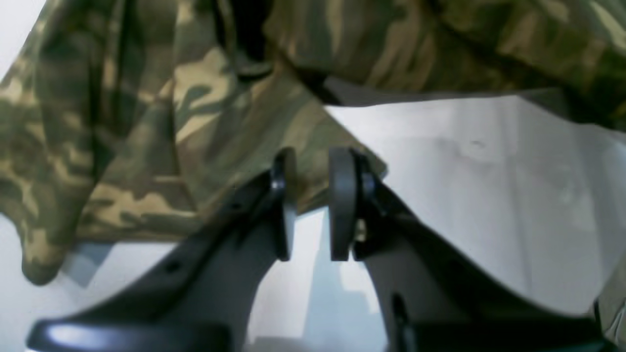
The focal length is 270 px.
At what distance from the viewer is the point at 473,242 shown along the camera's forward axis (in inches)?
5.78

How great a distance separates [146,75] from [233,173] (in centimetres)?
9.9

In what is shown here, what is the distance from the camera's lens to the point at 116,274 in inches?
7.70

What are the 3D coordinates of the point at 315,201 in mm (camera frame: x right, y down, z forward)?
(-2, 13, 156)

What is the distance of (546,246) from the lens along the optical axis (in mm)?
140

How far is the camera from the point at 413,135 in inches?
6.22

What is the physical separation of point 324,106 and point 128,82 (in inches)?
5.63

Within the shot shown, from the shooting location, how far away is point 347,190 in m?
0.091

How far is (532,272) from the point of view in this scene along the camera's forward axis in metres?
0.140

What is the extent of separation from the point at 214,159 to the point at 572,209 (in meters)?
0.206

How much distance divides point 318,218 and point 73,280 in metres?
0.207

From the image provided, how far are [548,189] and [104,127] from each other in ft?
0.929

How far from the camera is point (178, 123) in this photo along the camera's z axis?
170 mm

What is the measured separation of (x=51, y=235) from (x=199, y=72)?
15.1 centimetres

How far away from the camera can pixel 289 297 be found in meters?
0.165

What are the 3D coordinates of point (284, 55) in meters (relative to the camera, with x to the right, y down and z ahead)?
(-0.021, -0.077, 0.166)

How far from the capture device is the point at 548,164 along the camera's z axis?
0.462 ft

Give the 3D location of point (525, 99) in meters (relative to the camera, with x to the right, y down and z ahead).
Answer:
(0.114, -0.044, 0.146)
